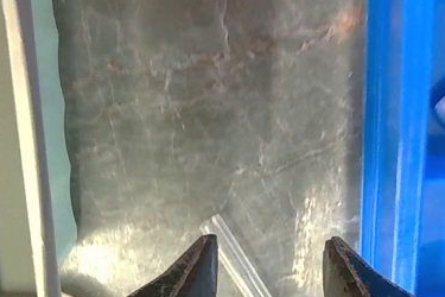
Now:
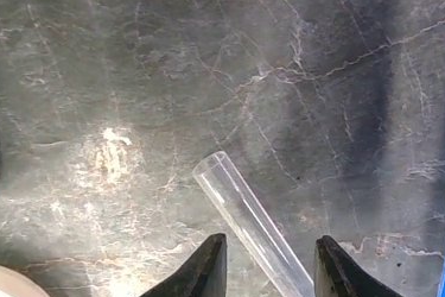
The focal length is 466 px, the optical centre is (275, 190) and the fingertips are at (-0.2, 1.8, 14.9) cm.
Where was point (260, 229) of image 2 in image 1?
[241, 266]
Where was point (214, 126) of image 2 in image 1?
[212, 200]
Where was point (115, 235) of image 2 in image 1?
[146, 272]
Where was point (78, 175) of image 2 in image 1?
[128, 231]
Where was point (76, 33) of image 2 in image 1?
[137, 148]
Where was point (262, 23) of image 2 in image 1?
[241, 142]
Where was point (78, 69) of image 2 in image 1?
[136, 167]
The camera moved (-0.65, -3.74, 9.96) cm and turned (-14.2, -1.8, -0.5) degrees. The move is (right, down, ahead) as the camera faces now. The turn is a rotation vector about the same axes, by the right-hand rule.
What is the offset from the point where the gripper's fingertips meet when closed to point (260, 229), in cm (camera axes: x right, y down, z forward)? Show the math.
In image 1: (241, 266)
Lens distortion: small
Without the rotation = (241, 266) rotated by (14.2, 1.8, 0.5) degrees = (256, 149)
Parallax in y = 149 - 229 = -80 px
Pixels from centre = 149 - 190 = -41 px
Depth = (focal length * move down - pixels from centre * move ahead) / parallax = (466 * (-3.74) - (-41) * 9.96) / (-80) = (-1742.84 - (-408.36)) / (-80) = -1334.48 / (-80) = 16.7 cm
Right of the camera = (x - centre x) * depth / focal length = (260 - 275) * 16.7 / 466 = -0.5 cm
Down from the camera = (y - centre y) * depth / focal length = (229 - 190) * 16.7 / 466 = 1.4 cm
Offset = (right, down, depth) - fingertips = (-0.5, 1.4, 16.7) - (-0.2, 1.8, 14.9) = (-0.3, -0.4, 1.8) cm
Is that point where the fingertips would close? maybe
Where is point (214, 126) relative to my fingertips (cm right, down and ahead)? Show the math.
In image 1: (212, 200)
Lens distortion: small
Without the rotation = (212, 200) rotated by (14.2, 1.8, 0.5) degrees = (226, 82)
Parallax in y = 82 - 126 = -44 px
Pixels from centre = 82 - 190 = -108 px
Depth = (focal length * move down - pixels from centre * move ahead) / parallax = (466 * (-3.74) - (-108) * 9.96) / (-44) = (-1742.84 - (-1075.68)) / (-44) = -667.16 / (-44) = 15.2 cm
Right of the camera = (x - centre x) * depth / focal length = (214 - 275) * 15.2 / 466 = -2.0 cm
Down from the camera = (y - centre y) * depth / focal length = (126 - 190) * 15.2 / 466 = -2.1 cm
Offset = (right, down, depth) - fingertips = (-2.0, -2.1, 15.2) - (-0.2, 1.8, 14.9) = (-1.8, -3.9, 0.3) cm
Is that point where the fingertips would close? no
